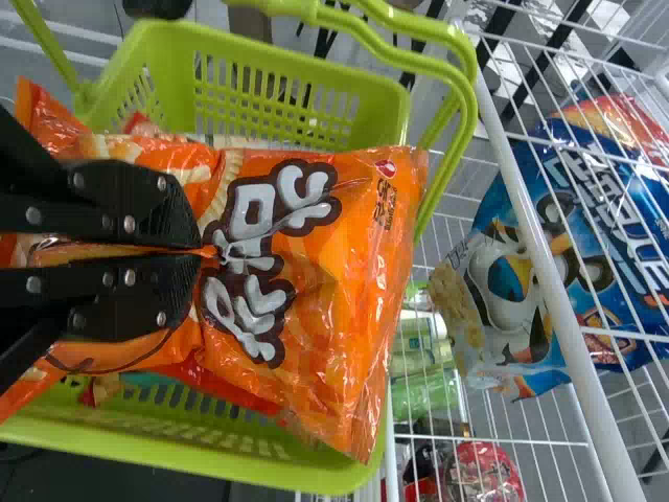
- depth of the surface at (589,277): 36.5 cm
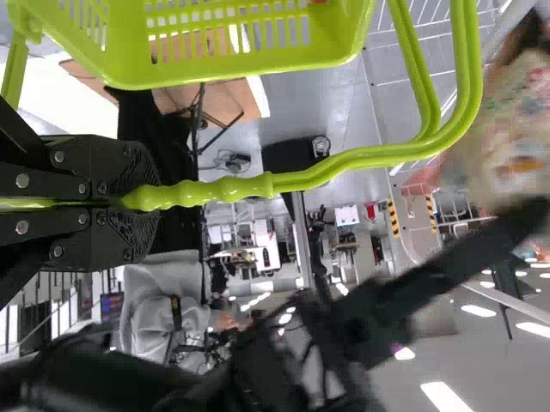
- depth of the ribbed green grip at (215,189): 17.7 cm
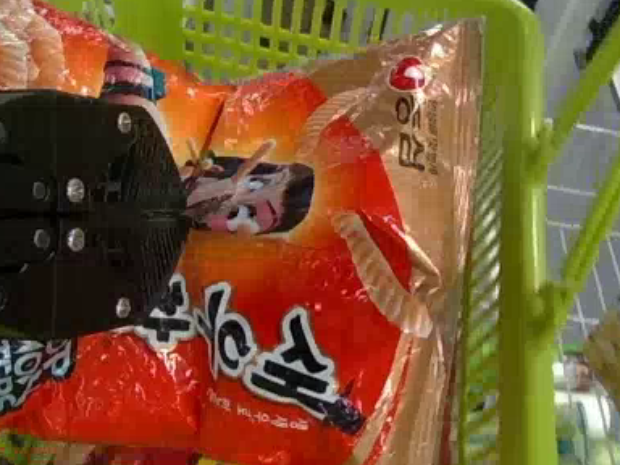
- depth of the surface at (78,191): 13.9 cm
